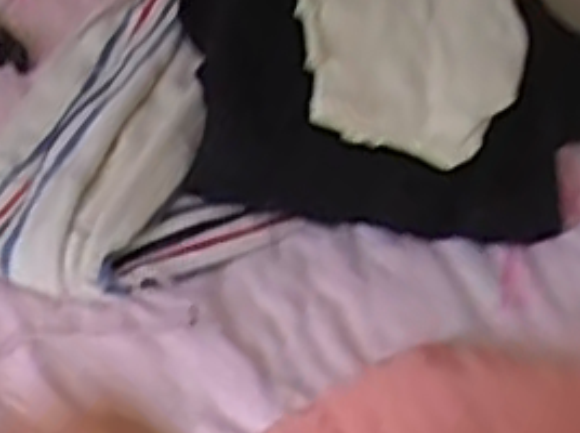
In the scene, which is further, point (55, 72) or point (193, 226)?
point (55, 72)

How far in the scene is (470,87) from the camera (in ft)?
3.369

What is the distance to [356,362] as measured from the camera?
0.975 m

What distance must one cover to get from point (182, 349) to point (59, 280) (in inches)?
4.50

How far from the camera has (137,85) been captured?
1123 mm

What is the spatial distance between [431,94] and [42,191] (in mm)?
334

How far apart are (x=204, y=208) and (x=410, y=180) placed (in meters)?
0.176

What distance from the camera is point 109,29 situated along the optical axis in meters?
1.210

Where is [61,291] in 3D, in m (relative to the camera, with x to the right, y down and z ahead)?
(-0.183, 0.060, 0.992)

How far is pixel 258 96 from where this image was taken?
3.352 ft

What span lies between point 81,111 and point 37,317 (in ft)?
0.725

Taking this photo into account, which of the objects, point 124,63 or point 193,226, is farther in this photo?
point 124,63

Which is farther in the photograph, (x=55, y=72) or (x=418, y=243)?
(x=55, y=72)

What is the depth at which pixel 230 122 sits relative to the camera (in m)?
1.028

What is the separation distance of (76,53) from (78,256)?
0.284m

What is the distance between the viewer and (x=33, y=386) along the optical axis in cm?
94.2

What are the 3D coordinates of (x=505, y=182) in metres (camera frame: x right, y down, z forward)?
(0.185, -0.029, 1.039)

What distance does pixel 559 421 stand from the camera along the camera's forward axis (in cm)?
86.3

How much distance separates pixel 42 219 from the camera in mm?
995

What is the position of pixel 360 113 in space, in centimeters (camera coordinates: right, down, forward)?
(5.9, -8.6, 101.6)

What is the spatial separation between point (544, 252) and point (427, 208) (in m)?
0.107
